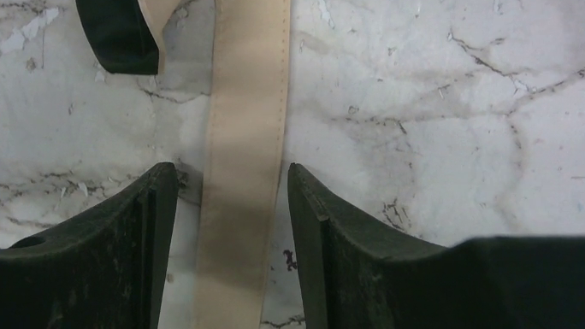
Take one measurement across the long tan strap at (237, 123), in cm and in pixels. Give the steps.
Physical size ≈ 3.1 cm
Edges: (208, 122), (284, 126)
Size in pixels = √((284 − 208)² + (126 − 122)²) = 76 px
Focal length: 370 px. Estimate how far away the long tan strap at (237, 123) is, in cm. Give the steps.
Depth = focal length × physical size / size in pixels = 370 × 3.1 / 76 = 15.1 cm
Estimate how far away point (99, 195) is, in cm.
16.1
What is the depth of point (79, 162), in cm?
16.1
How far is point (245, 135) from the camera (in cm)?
15.2
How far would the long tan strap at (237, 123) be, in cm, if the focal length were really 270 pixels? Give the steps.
Depth = focal length × physical size / size in pixels = 270 × 3.1 / 76 = 11.0 cm
